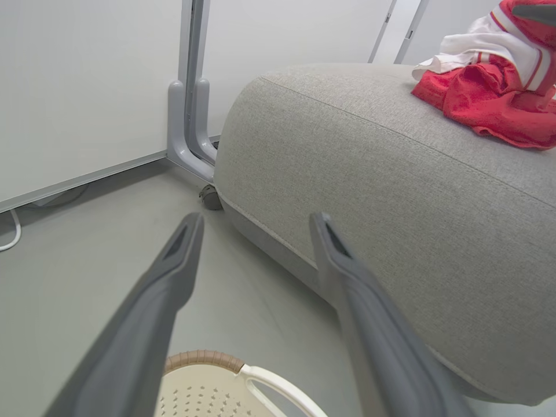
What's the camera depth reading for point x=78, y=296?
Maybe 43 cm.
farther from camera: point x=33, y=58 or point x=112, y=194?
point x=112, y=194
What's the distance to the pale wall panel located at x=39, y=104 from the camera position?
Around 41 cm.
